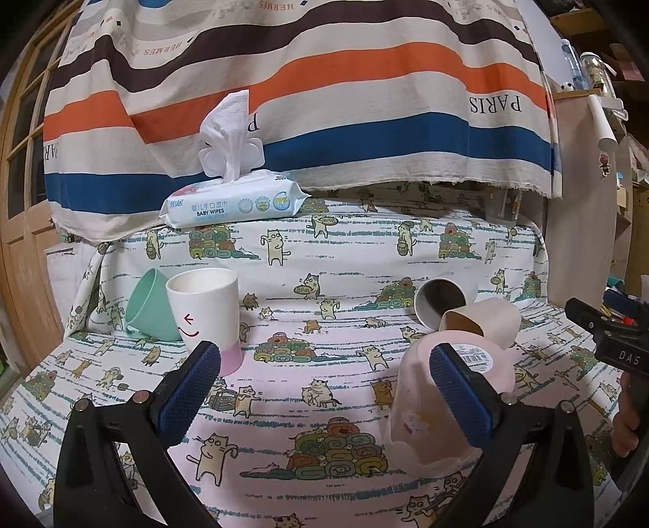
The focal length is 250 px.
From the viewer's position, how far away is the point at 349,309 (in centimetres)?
40.3

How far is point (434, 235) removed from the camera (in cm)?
37.9

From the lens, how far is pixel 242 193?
31.9cm

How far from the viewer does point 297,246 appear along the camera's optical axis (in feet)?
1.153

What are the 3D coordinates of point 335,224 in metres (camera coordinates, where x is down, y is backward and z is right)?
(-0.068, -0.360, 0.018)

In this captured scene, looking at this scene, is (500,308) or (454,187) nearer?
(500,308)

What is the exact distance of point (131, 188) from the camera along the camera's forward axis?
0.976 ft

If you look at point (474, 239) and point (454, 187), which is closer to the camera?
point (474, 239)

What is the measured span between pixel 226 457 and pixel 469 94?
0.642m

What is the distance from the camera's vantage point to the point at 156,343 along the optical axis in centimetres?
29.1

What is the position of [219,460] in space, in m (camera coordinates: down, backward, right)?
(0.149, -0.142, -0.082)

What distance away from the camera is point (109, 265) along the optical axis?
0.300 meters

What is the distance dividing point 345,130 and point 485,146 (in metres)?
0.279

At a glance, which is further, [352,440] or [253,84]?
[253,84]

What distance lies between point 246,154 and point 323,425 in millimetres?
376

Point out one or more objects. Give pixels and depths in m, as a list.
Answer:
- pink cup [429,414]: 0.113 m
- wipes pack [235,202]: 0.319 m

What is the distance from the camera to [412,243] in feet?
1.223

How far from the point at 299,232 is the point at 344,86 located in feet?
0.845
